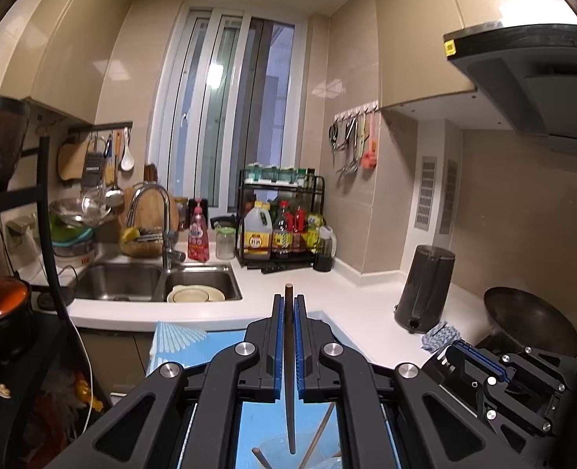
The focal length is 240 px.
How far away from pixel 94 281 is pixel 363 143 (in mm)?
1282

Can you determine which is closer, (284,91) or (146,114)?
(146,114)

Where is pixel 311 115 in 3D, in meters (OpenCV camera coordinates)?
(0.120, -0.635, 1.182)

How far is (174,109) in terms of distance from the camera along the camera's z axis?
41.27 inches

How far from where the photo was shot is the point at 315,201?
1240 millimetres

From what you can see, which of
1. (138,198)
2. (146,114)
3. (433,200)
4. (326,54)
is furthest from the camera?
(326,54)

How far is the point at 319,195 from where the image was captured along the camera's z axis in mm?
1218

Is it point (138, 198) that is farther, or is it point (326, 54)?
point (326, 54)

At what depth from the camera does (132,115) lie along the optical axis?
877mm

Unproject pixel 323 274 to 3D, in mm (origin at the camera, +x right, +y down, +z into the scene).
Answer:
(153, 173, 1039)

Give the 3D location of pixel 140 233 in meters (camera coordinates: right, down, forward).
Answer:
(-0.591, -0.006, 0.838)

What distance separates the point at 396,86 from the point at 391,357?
2.761 ft

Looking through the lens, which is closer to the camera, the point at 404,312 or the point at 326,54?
the point at 404,312

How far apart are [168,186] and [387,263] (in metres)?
1.115

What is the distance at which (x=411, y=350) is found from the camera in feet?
1.730

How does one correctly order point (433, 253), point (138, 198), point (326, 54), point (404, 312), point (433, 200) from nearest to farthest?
point (433, 253) → point (404, 312) → point (138, 198) → point (433, 200) → point (326, 54)

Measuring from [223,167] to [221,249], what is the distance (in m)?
0.421

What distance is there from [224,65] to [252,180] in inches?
27.95

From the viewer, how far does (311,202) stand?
123.6 cm

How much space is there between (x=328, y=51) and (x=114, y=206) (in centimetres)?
138.2

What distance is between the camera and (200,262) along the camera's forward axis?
3.493 ft

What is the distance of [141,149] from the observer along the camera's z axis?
936 mm

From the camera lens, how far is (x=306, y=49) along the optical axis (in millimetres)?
1097
